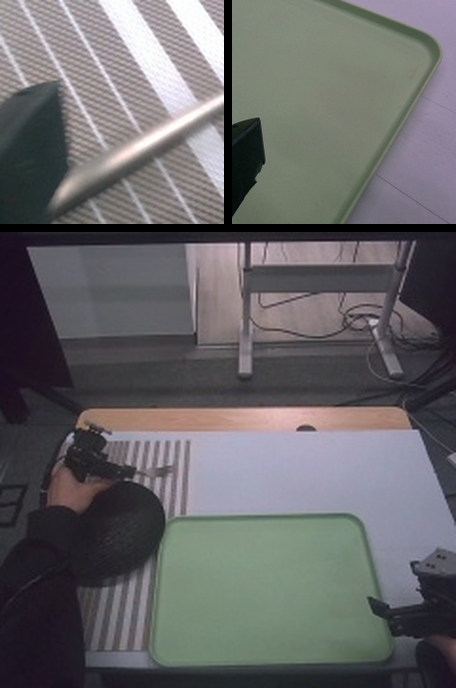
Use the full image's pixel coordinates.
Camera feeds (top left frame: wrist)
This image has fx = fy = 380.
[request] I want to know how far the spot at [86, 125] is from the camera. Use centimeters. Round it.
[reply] ~13 centimeters
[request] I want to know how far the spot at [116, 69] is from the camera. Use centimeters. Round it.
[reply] ~14 centimeters
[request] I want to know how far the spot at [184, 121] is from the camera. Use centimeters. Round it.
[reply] ~13 centimeters
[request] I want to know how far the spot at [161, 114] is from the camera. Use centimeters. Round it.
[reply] ~13 centimeters
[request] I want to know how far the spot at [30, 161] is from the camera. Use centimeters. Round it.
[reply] ~8 centimeters
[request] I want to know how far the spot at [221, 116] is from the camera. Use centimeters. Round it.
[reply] ~13 centimeters
